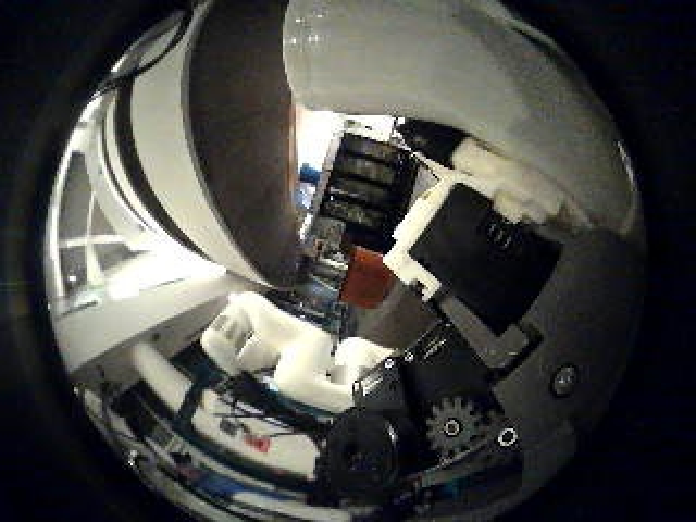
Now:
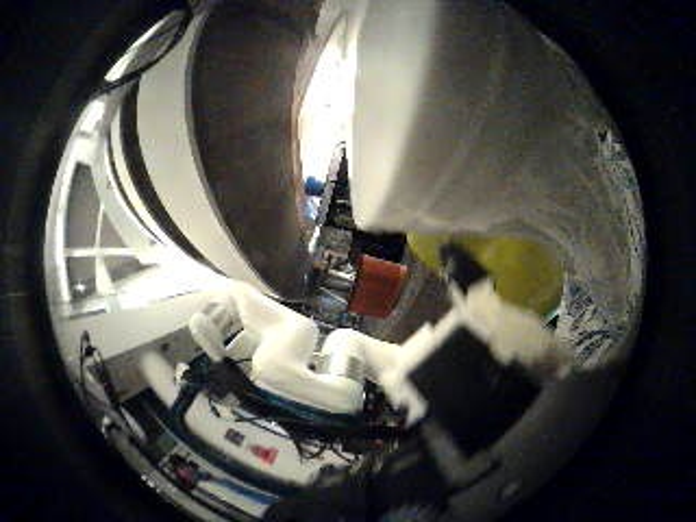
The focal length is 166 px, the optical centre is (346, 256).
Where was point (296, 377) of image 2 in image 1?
[318, 390]
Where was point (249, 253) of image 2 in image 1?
[240, 241]
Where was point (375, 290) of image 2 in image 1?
[366, 281]
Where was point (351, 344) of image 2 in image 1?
[361, 355]
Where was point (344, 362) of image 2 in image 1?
[358, 372]
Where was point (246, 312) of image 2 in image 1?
[261, 327]
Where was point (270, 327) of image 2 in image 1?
[288, 343]
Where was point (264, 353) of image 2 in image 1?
[286, 370]
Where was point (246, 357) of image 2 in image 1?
[261, 368]
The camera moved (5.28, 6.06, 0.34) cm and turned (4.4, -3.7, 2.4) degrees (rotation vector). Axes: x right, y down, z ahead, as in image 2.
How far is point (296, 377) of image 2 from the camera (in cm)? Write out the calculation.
Match in image 1: (318, 390)
Lens distortion: too large to triangulate
Depth by eye ~ 21.0 cm
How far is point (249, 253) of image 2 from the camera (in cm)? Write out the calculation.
Match in image 1: (240, 241)
Lens distortion: too large to triangulate
Depth by eye ~ 219.1 cm
